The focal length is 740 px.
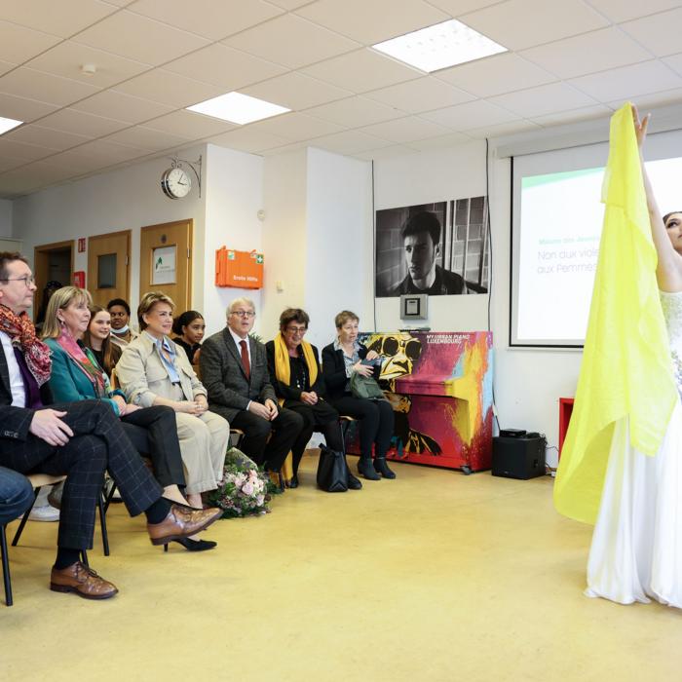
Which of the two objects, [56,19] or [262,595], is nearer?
[262,595]

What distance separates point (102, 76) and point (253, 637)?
12.8ft

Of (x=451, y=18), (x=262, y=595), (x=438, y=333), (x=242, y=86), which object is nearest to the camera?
(x=262, y=595)

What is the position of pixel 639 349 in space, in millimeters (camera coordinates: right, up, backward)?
(1176, -33, -2930)

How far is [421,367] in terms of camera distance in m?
6.21

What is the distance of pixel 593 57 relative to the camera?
4.51 m

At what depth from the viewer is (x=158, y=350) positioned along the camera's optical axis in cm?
417

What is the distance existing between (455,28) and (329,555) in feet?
9.79

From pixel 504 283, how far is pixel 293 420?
237 cm

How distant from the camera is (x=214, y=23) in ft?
13.4

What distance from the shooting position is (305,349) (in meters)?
5.47

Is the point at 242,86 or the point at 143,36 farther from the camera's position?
the point at 242,86

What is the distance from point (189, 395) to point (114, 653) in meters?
2.02

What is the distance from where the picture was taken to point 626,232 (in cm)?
301

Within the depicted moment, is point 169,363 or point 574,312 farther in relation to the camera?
point 574,312

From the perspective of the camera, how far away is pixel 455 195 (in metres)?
6.54

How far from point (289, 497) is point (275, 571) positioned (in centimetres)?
161

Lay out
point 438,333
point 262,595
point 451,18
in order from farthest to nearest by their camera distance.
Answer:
point 438,333
point 451,18
point 262,595

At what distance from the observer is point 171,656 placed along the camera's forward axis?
233 cm

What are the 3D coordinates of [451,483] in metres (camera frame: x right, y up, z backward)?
(0.81, -1.05, -5.46)

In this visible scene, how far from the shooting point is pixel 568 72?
4762mm

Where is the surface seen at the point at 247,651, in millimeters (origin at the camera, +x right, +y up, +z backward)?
(-298, -993, -2381)

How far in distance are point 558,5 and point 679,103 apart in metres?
1.95
